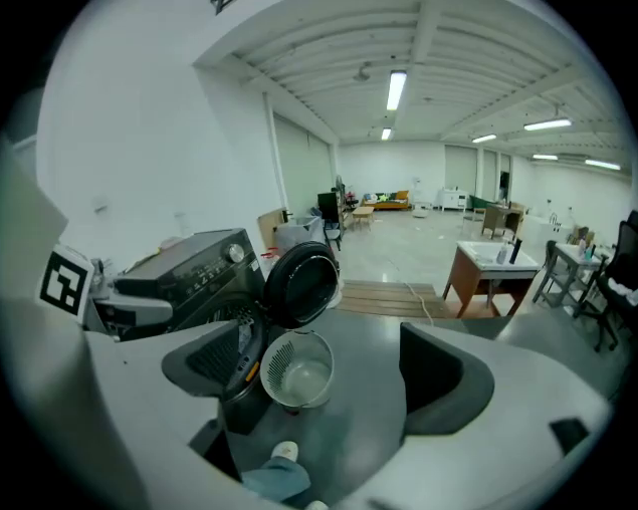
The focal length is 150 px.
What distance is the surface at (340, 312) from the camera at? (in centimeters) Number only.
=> 114.2
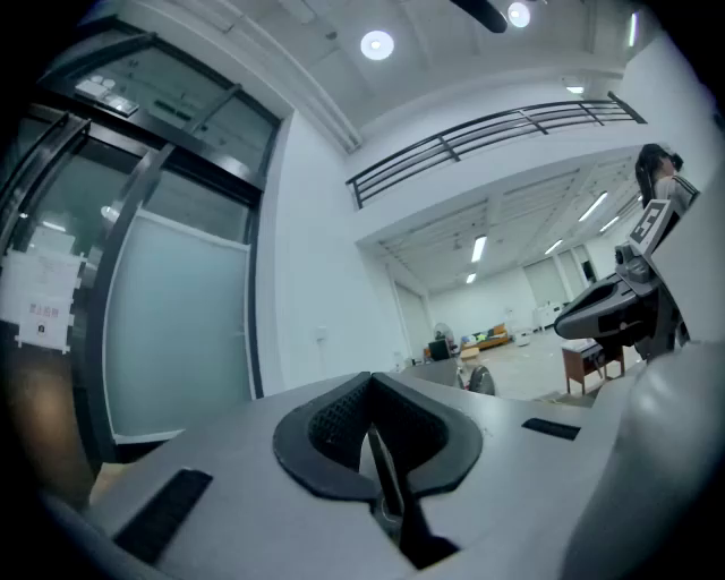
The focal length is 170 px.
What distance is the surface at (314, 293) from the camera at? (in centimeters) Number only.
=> 126.4
